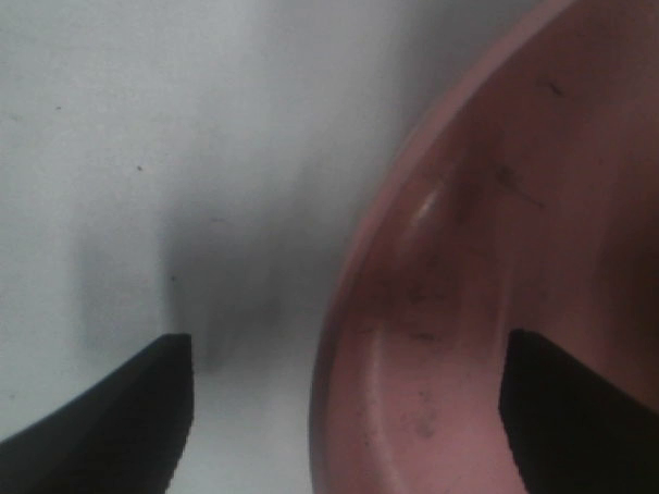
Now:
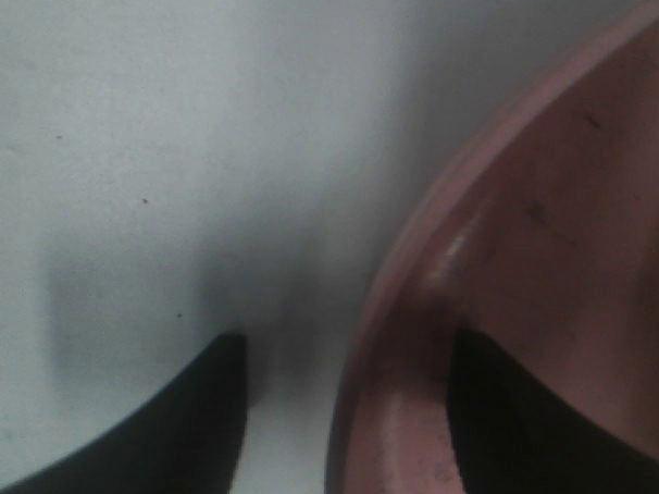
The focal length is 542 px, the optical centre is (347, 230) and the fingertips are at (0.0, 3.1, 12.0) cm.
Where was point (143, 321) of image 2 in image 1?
[144, 286]
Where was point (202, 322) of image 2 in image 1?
[194, 285]
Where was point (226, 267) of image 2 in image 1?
[216, 231]
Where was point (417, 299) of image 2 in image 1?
[389, 261]
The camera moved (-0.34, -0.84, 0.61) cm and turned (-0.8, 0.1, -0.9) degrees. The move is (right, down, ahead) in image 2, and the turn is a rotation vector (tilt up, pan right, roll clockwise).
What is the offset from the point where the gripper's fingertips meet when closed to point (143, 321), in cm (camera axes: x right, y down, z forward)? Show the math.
Same point in image 1: (144, 286)
Lens distortion: small
Corrected for the turn = (144, 286) rotated by (0.8, -0.1, 0.9) degrees = (142, 275)
Disparity in y = 275 - 321 = -46 px
Pixels from centre = 275 - 230 = 45 px
Depth = (focal length * move down - pixels from centre * move ahead) / disparity = (542 * (-0.84) - 45 * 0.61) / (-46) = (-455.28 - 27.45) / (-46) = -482.73 / (-46) = 10.5 cm
Right of the camera = (x - centre x) * depth / focal length = (143 - 347) * 10.5 / 542 = -4.0 cm
Down from the camera = (y - centre y) * depth / focal length = (321 - 230) * 10.5 / 542 = 1.8 cm
From the fingertips = (right, down, depth) - fingertips = (-4.0, 1.8, 10.5) - (0.0, 3.1, 12.0) = (-4.0, -1.3, -1.5) cm
Would closing now pinch that exact spot? maybe
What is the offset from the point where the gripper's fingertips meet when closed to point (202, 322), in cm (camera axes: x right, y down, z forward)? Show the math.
Same point in image 1: (194, 285)
Lens distortion: small
Corrected for the turn = (194, 285) rotated by (0.8, -0.1, 0.9) degrees = (192, 275)
Disparity in y = 275 - 322 = -47 px
Pixels from centre = 275 - 230 = 45 px
Depth = (focal length * move down - pixels from centre * move ahead) / disparity = (542 * (-0.84) - 45 * 0.61) / (-47) = (-455.28 - 27.45) / (-47) = -482.73 / (-47) = 10.3 cm
Right of the camera = (x - centre x) * depth / focal length = (202 - 347) * 10.3 / 542 = -2.8 cm
Down from the camera = (y - centre y) * depth / focal length = (322 - 230) * 10.3 / 542 = 1.7 cm
From the fingertips = (right, down, depth) - fingertips = (-2.8, 1.7, 10.3) - (0.0, 3.1, 12.0) = (-2.8, -1.4, -1.7) cm
Would closing now pinch that exact spot? no
